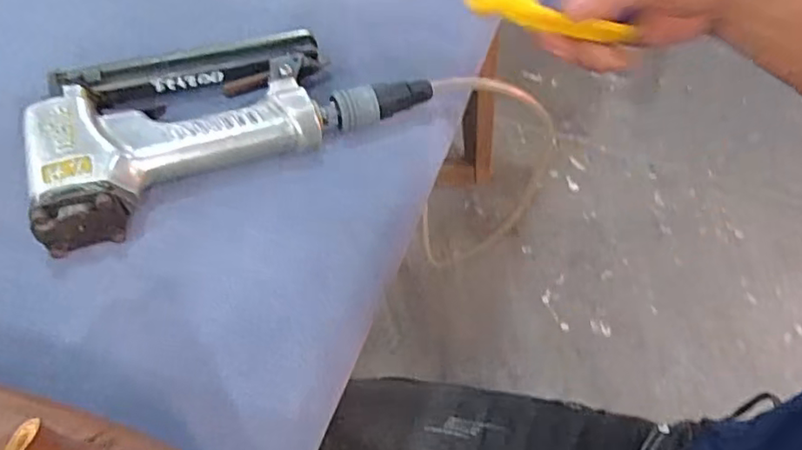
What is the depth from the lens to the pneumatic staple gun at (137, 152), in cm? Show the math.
Opposite edges: (26, 183), (431, 83)
Physical size parallel to the image plane ≈ 27.4 cm
Size in pixels = √((431 - 26)² + (183 - 83)²) = 417 px
Focal length ≈ 610 px
Distance from the camera = focal length · physical size / size in pixels = 610 · 27.4 / 417 = 40.1 cm
